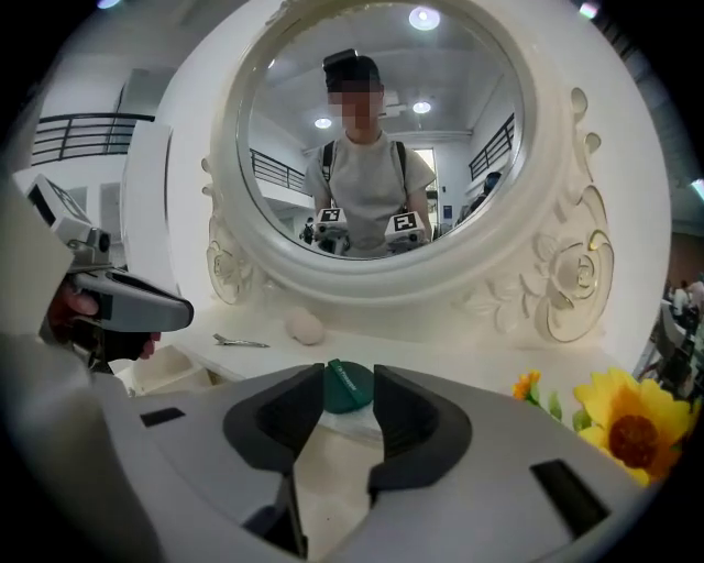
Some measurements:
I'd like to know which is nearer the camera: the spot at pixel (399, 354) or the beige sponge at (305, 327). Answer: spot at pixel (399, 354)
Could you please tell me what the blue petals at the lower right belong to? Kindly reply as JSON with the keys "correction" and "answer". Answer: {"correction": "The petals are yellow, not blue.", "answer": "They belong to a sunflower-like flower with a brown centre."}
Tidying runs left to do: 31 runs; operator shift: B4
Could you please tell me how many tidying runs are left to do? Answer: There are 31 runs left to do.
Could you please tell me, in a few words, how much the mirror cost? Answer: Sorry, the photo can't show that.
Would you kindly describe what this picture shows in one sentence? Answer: A gripper is held over a white vanity with an ornate mirror, where a few small items sit on the tabletop, flowers stand to one side, and a person is reflected in the glass.
